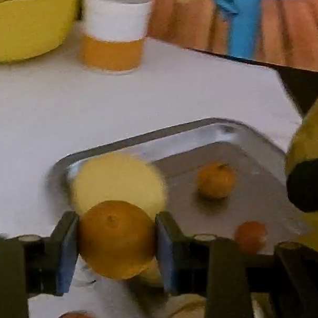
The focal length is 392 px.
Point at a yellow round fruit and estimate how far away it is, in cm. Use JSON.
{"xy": [119, 183], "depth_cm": 23.6}
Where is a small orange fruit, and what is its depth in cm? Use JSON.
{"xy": [216, 181], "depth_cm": 28.5}
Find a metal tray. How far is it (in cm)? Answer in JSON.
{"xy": [219, 131], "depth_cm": 36.1}
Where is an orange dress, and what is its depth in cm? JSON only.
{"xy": [306, 25], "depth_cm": 76.3}
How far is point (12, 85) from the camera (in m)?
0.423
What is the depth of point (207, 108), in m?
0.428
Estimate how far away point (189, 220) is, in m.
0.276
